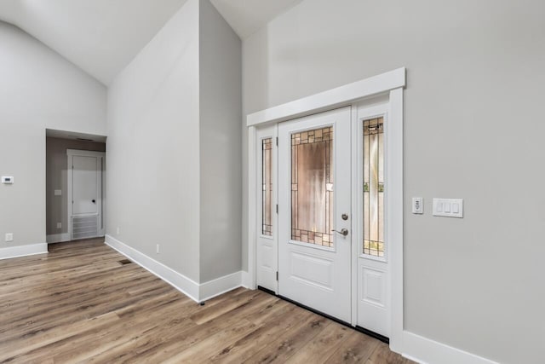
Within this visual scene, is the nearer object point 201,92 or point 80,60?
point 201,92

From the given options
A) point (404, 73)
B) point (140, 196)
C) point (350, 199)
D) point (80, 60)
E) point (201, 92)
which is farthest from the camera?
point (80, 60)

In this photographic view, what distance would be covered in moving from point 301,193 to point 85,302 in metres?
2.79

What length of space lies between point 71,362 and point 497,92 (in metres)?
3.57

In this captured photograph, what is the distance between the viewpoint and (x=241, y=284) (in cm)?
335

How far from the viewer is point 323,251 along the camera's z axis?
261 cm

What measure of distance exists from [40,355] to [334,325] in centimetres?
246

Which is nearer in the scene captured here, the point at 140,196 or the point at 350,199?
the point at 350,199

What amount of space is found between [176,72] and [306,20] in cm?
181

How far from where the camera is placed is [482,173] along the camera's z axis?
5.53 ft

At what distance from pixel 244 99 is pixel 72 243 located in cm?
552

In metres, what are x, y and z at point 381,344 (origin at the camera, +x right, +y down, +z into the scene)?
(0.90, 1.36, 2.12)

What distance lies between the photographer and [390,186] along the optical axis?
2059 mm

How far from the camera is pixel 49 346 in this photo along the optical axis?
2129 millimetres

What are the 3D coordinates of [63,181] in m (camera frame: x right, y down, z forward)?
(-4.94, -0.02, 6.00)

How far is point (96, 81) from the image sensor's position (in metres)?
5.65

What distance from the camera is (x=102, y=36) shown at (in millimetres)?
4270

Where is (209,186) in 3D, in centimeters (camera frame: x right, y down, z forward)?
(-76, 5, 306)

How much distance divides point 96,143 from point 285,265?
6.20 m

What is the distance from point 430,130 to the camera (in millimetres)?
1883

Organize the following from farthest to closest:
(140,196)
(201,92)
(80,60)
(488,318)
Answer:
(80,60), (140,196), (201,92), (488,318)

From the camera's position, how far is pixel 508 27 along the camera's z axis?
160cm

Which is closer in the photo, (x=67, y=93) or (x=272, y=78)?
(x=272, y=78)
